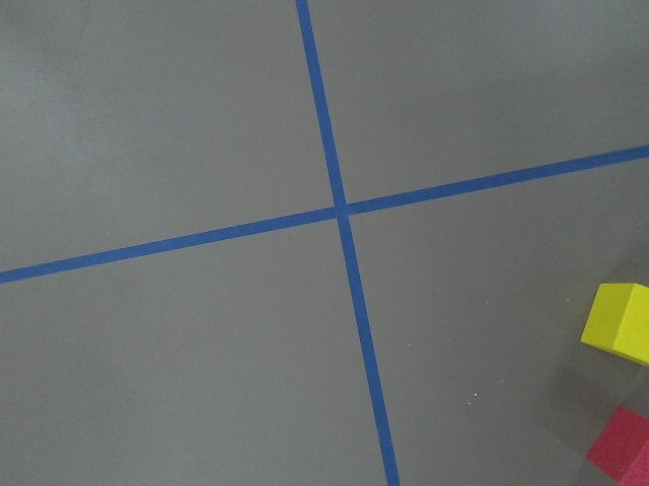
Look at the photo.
how far away is the surface at x=644, y=145 from the camera in this shot
No need to be exact. Tell me briefly.
Answer: Approximately 15 inches.
Depth estimate for the surface at x=503, y=451, please. No need to be exact. Tell me briefly.
Answer: Around 15 inches.
What distance separates the surface at x=497, y=291 from the camera? No need to be exact. Answer in a sentence.
Answer: The surface at x=497, y=291 sits about 15 inches away.
I'd like the distance from the camera to the surface at x=250, y=181. No need to be exact. Tell me briefly.
Answer: Somewhere near 16 inches.
What's the distance to the surface at x=258, y=43 from the camera position? No need to be exact. Answer in a sentence.
Answer: It's 16 inches away.
Along the viewing direction, how far away is the surface at x=316, y=64? No need to be exact. Answer in a sentence.
Answer: That's 16 inches.
I want to know how far the surface at x=40, y=266 is from the camera. No need to be exact. Tell me briefly.
Answer: 16 inches, roughly.
how far apart the surface at x=497, y=291 and the surface at x=40, y=266
No need to be exact. Answer in a sentence.
Answer: It's about 15 inches.
